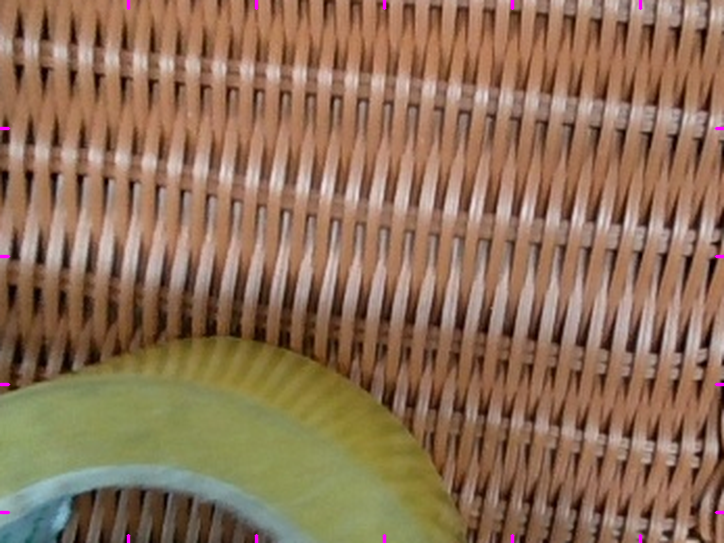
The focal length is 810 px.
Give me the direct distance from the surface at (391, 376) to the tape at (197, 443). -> roughly 6.4 cm
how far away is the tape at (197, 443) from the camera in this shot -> roughly 11.9 cm
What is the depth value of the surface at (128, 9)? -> roughly 17.6 cm
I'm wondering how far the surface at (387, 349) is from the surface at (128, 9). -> roughly 8.7 cm
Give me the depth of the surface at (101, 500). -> roughly 18.7 cm
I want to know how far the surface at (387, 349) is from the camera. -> roughly 17.7 cm
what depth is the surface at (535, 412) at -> roughly 17.2 cm
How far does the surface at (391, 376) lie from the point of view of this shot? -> roughly 17.5 cm
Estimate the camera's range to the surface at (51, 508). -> roughly 17.4 cm
